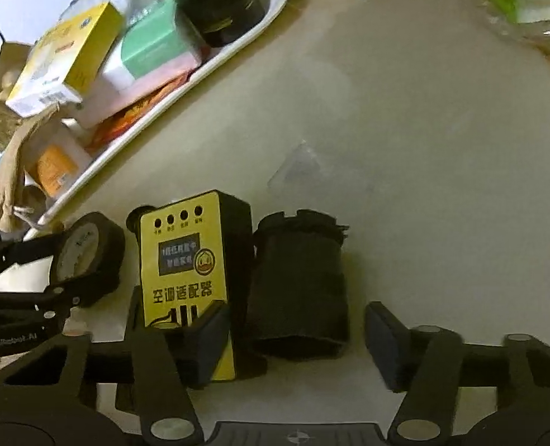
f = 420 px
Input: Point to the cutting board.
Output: not in this picture
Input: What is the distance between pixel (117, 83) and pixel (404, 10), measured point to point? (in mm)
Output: 247 mm
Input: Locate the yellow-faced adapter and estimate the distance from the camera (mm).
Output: (185, 268), 189 mm
